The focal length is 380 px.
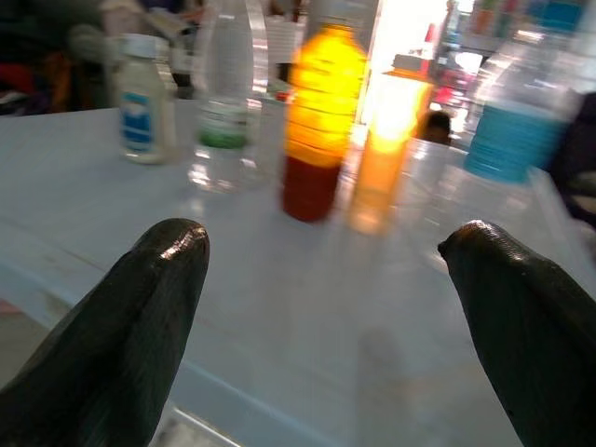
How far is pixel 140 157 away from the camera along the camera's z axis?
445mm

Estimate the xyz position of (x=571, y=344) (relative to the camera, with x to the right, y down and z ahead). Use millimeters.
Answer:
(45, 21, 62)

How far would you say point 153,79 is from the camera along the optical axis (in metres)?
0.400

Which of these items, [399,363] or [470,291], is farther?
[399,363]

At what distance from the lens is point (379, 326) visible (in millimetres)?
256

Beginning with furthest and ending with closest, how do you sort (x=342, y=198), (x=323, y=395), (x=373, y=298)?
1. (x=342, y=198)
2. (x=373, y=298)
3. (x=323, y=395)

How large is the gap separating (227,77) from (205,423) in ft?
0.945

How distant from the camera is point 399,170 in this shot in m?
0.386

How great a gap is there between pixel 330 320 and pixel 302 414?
0.243 ft

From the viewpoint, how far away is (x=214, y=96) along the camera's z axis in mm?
369

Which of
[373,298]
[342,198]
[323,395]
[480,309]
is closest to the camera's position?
[480,309]

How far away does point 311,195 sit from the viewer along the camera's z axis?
0.367m

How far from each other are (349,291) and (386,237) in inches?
4.25

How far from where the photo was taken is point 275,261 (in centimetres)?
31.1

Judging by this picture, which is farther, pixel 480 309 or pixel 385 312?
pixel 385 312

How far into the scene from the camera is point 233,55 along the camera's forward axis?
1.144 feet

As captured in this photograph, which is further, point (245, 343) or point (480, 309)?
point (245, 343)

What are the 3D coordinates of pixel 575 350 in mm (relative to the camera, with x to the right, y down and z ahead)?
(45, 21, 61)

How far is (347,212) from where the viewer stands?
416 mm

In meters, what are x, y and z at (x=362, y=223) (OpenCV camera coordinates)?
(0.069, 0.005, 0.399)

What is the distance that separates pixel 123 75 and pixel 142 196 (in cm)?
13.4

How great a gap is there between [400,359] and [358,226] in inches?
7.04
